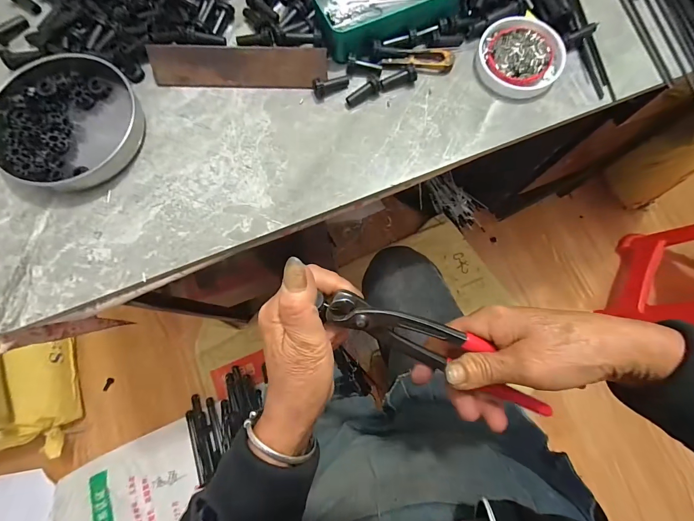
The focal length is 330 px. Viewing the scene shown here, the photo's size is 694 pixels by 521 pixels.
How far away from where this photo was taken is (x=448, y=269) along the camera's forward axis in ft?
3.733

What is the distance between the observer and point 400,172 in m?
0.338

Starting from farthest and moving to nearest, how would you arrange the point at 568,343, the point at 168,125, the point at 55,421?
the point at 55,421
the point at 168,125
the point at 568,343

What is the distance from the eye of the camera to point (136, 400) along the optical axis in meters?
1.102

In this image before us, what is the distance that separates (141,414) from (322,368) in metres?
1.166

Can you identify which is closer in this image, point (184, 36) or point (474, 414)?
point (474, 414)

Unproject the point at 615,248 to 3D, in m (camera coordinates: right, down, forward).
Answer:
(0.979, -0.044, 1.181)

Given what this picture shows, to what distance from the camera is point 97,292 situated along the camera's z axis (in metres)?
0.315

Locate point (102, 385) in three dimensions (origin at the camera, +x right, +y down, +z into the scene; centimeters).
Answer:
(-80.4, 41.2, 109.9)

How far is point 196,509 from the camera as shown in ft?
0.787

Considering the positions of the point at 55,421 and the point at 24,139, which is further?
the point at 55,421

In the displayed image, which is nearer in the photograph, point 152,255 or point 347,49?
point 152,255

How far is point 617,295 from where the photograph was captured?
108.9cm

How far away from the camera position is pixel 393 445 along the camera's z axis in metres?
0.379

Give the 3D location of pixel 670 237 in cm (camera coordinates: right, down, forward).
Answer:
(100.0, -7.2, 99.7)

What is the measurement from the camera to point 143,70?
370 mm

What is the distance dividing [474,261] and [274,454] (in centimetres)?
104.5

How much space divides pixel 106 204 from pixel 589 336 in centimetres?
42.7

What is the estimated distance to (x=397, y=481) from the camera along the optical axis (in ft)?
1.061

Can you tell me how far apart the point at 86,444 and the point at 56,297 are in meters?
1.078

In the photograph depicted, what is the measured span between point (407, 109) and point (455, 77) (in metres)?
0.069

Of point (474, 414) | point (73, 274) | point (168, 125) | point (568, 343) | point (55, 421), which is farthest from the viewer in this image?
point (55, 421)

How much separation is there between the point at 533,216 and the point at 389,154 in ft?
3.282
